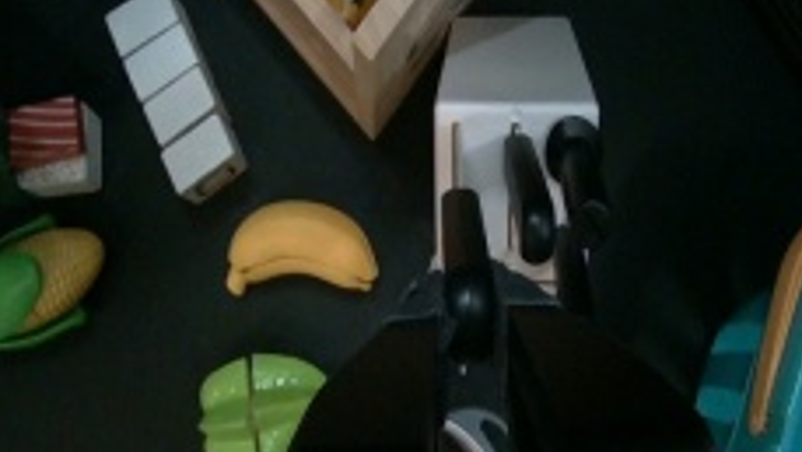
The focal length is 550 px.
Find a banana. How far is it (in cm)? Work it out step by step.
Location: (281, 240)
Opposite edges: (230, 250), (370, 242)
Apparent size = √((370 - 230)² + (250 - 242)²) = 140 px
Actual size ≈ 8.3 cm
Depth = focal length · actual size / apparent size = 550 · 8.3 / 140 = 32.6 cm
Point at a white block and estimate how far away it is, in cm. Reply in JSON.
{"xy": [204, 159], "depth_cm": 31.7}
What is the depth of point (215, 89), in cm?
34.2
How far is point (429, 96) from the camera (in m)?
0.372
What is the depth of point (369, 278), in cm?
34.1
